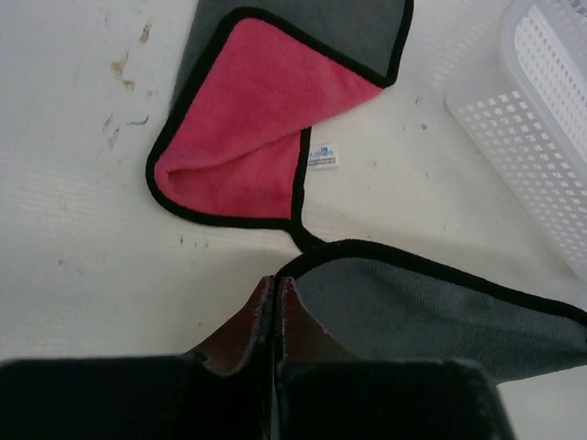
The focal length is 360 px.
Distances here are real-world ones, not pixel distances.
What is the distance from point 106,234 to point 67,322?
0.204ft

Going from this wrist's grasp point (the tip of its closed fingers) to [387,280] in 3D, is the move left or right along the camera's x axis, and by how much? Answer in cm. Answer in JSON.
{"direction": "right", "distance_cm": 6.1}

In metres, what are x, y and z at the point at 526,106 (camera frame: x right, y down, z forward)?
(0.172, -0.088, 0.267)

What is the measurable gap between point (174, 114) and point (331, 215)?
0.146 meters

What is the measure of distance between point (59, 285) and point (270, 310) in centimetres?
19.7

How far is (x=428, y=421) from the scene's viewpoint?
0.030 meters

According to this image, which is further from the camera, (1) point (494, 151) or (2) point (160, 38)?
(1) point (494, 151)

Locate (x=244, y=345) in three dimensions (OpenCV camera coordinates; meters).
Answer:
(-0.012, 0.027, 0.080)

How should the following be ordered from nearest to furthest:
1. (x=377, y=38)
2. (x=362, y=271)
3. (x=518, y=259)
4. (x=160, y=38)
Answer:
(x=362, y=271) < (x=160, y=38) < (x=377, y=38) < (x=518, y=259)

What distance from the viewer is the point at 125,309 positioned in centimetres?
24.6

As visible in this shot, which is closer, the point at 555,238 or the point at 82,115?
the point at 82,115

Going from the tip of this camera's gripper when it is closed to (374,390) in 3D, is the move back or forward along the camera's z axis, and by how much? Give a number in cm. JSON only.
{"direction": "back", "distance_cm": 11.6}

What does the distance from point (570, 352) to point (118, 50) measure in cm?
39.1

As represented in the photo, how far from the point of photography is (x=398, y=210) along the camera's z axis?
33.0 centimetres

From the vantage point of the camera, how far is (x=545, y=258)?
39.6cm

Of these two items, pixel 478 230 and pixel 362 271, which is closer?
pixel 362 271

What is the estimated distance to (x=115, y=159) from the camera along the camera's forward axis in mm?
249

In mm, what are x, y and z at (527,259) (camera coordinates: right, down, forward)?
(249, 40, 386)

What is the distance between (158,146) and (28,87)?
90 mm

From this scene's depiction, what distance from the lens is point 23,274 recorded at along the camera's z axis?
0.226 meters

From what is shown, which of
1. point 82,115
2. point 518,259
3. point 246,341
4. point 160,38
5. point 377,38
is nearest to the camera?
point 246,341

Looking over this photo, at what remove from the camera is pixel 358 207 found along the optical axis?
1.034 ft

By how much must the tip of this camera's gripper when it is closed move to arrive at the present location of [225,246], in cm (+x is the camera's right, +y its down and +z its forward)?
(-4.8, -0.7, 12.4)

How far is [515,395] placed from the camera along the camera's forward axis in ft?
1.211

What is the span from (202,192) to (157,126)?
0.058m

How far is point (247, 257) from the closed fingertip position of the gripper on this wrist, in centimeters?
13.4

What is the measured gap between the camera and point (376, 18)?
1.065 feet
